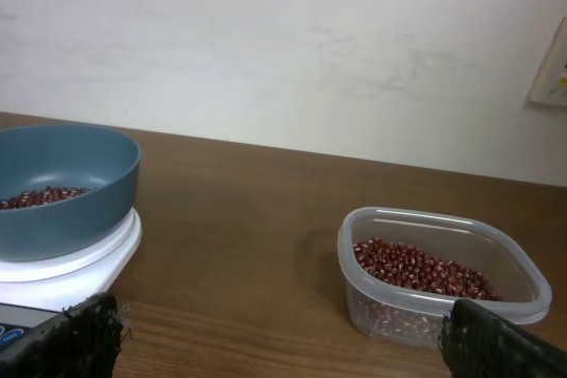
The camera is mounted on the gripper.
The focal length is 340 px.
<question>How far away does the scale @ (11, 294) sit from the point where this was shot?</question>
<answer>26.7 cm</answer>
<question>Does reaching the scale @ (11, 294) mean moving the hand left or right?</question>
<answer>Left</answer>
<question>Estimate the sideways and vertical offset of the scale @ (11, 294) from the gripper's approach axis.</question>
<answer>Left by 21.9 cm / down by 11.6 cm</answer>
